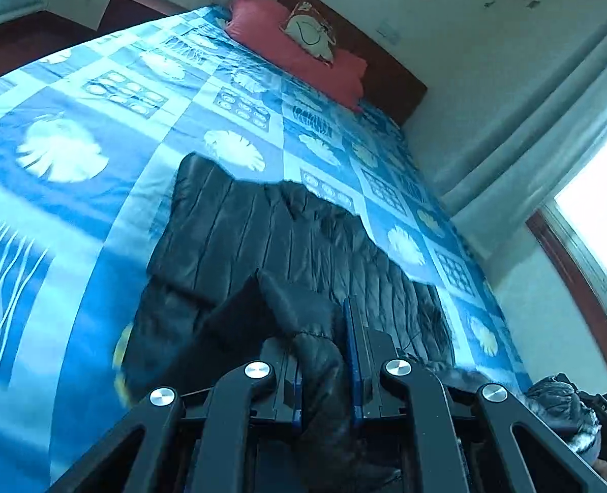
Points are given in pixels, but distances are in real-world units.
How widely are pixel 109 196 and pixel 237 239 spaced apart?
6.61 inches

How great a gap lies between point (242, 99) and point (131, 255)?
0.590 m

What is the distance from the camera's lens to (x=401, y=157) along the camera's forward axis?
4.710 ft

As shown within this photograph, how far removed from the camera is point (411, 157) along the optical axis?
5.253 ft

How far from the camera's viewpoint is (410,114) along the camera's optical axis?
1.813 m

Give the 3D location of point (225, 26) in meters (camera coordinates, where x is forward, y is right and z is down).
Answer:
(1.152, -0.381, -1.002)

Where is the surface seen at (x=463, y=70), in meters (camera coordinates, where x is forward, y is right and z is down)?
(1.478, 0.947, -1.055)

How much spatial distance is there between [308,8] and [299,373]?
1724 mm

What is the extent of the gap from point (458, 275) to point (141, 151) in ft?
2.907

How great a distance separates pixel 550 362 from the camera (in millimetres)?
676

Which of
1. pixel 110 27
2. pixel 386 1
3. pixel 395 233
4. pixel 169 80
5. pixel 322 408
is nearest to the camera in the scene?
pixel 322 408

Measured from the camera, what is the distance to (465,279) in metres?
0.883

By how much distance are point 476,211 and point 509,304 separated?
1.141ft

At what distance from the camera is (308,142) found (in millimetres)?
813

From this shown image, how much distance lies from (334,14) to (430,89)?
0.783 metres

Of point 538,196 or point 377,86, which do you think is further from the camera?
point 377,86

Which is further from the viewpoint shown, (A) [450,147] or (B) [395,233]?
(A) [450,147]

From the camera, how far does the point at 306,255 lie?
0.432 m

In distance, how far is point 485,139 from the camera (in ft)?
3.480

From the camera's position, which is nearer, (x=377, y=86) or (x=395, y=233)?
(x=395, y=233)

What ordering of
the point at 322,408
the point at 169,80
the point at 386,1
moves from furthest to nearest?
the point at 386,1 > the point at 169,80 > the point at 322,408

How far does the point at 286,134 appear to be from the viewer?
0.765 meters

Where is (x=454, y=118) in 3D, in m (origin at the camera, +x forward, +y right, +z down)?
(1.429, 0.800, -0.681)
